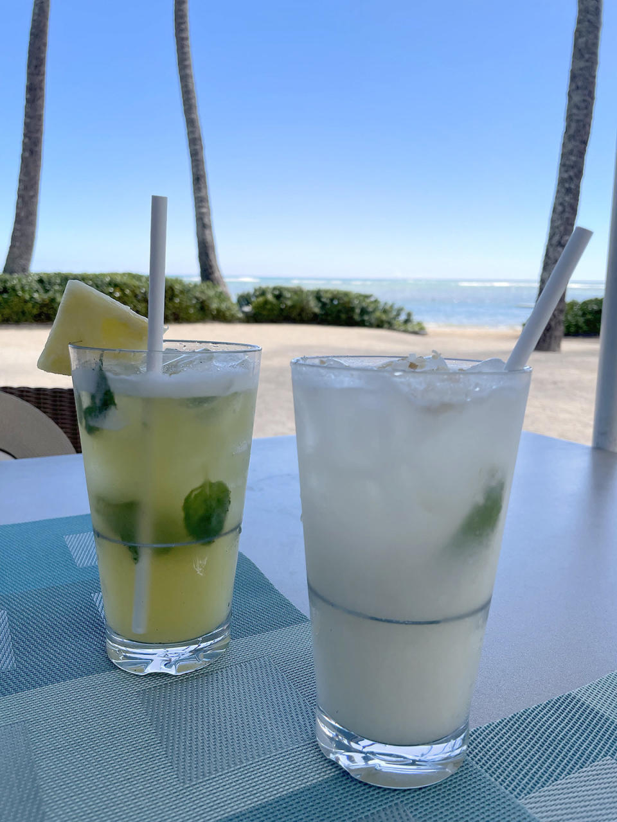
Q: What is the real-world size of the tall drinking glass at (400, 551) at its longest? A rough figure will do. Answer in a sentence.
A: Based on the photo, the length of the tall drinking glass at (400, 551) is estimated at 155 millimetres.
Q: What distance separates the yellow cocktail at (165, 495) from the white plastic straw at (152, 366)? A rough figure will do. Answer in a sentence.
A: The 3D distance between the yellow cocktail at (165, 495) and the white plastic straw at (152, 366) comes to 58 millimetres.
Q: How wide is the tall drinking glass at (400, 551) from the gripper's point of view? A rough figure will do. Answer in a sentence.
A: Measured across, the tall drinking glass at (400, 551) comes to 71 millimetres.
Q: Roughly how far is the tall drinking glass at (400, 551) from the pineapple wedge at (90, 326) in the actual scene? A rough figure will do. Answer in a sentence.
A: The Euclidean distance from the tall drinking glass at (400, 551) to the pineapple wedge at (90, 326) measures 181 millimetres.
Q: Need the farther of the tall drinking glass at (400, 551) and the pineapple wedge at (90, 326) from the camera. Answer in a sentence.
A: Comparing the pineapple wedge at (90, 326) and the tall drinking glass at (400, 551), the more distant object is the pineapple wedge.
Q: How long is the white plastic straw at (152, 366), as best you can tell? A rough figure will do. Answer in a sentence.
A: Physically, the white plastic straw at (152, 366) is about 185 millimetres in length.
